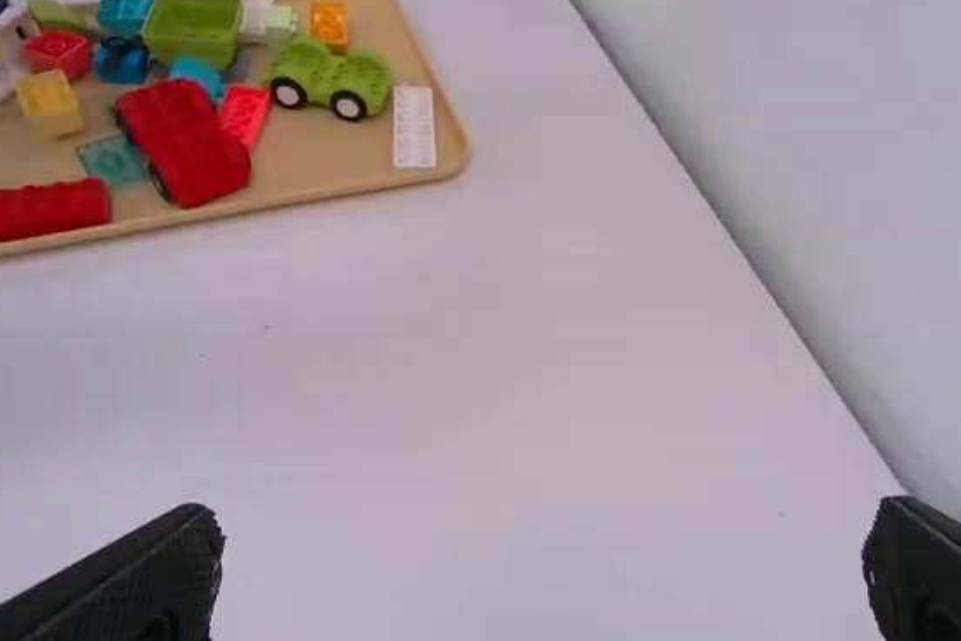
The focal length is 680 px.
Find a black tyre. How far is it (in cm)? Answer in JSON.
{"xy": [290, 96], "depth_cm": 53.2}
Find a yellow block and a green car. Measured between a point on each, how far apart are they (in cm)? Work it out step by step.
Yellow block: at (47, 99), depth ≈ 47.7 cm
Green car: at (352, 84), depth ≈ 53.1 cm
Difference in the image plane ≈ 20.4 cm
Depth difference = 53.1 − 47.7 = 5.4 cm
Distance = √(difference in the image plane² + depth difference²) = √(20.4² + 5.4²) = 21.1 cm
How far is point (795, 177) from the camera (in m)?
0.500
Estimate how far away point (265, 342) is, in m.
0.417
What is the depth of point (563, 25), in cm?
68.7
